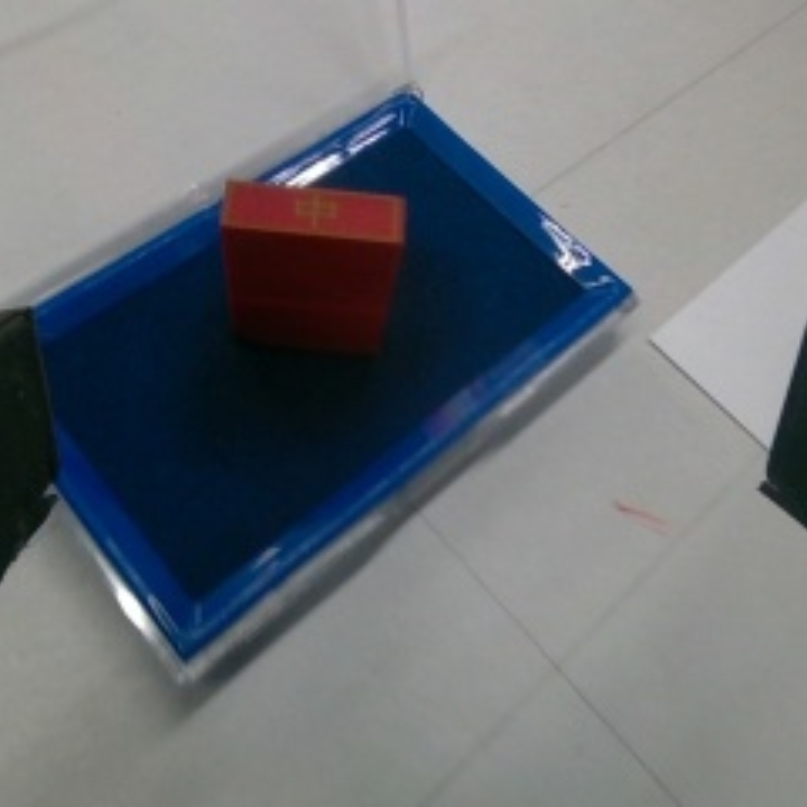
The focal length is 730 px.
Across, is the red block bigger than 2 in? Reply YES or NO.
NO
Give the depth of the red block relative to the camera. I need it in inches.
5.4 in
